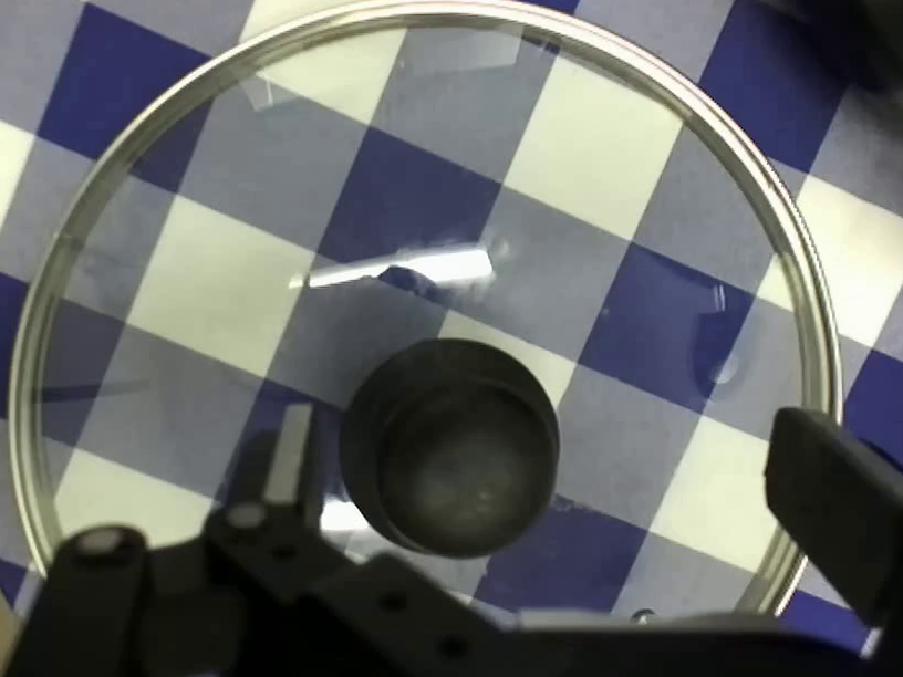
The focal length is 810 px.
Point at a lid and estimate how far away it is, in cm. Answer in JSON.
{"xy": [435, 168], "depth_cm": 24.4}
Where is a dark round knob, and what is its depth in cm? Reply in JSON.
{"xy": [449, 443], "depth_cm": 19.3}
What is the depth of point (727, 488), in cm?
26.6
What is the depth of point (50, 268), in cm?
23.6
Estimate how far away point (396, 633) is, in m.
0.09
